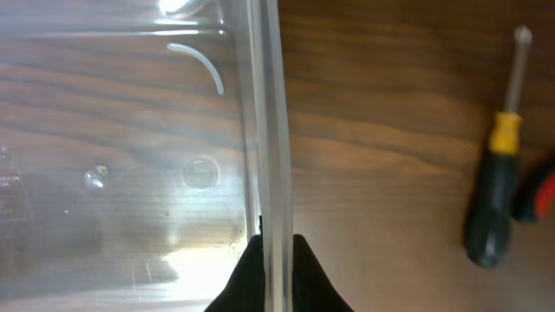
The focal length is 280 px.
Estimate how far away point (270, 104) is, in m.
0.151
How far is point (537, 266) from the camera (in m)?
0.204
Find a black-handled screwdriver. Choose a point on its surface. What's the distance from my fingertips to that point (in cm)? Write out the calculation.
Where the fingertips would meet: pixel (274, 258), depth ≈ 9.5 cm
Black-handled screwdriver: pixel (488, 222), depth ≈ 17.4 cm
Ahead = object depth - fingertip depth = 17.4 - 9.5 = 7.9 cm
Right of the fingertips ≈ 13.4 cm
Down from the fingertips ≈ 0.7 cm
Distance = sqrt(ahead^2 + right^2 + down^2) = sqrt(7.9^2 + 13.4^2 + 0.7^2) = 15.6 cm
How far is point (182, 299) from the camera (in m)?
0.184
